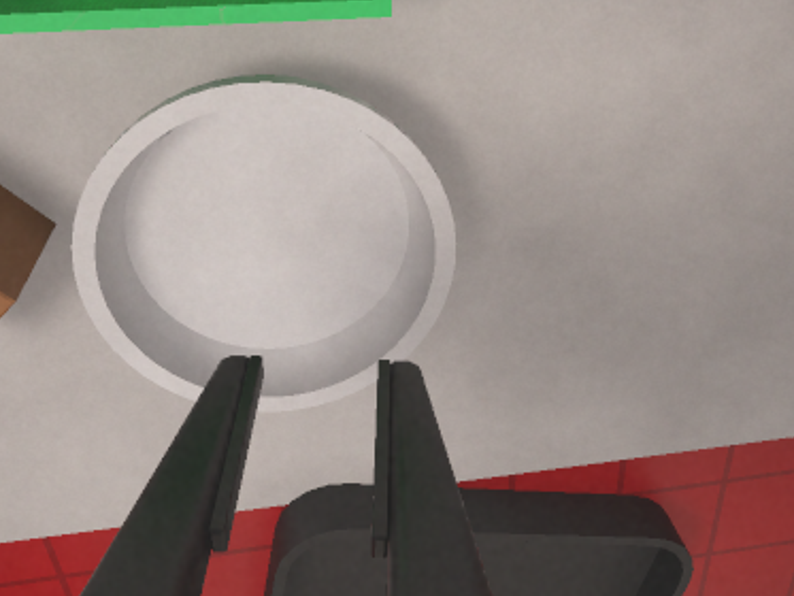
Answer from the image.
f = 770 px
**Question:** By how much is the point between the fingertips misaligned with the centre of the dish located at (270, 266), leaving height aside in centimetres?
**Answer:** 1.3 centimetres

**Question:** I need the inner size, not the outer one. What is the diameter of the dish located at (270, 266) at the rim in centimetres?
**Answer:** 7.5 centimetres

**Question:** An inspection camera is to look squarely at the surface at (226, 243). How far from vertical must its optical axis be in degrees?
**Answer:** 0°

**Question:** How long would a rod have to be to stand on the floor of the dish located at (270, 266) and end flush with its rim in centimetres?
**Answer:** 1.5 centimetres

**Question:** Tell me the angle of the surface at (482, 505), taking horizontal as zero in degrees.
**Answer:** 90°

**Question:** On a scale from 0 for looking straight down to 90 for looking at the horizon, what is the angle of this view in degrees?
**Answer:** 34°

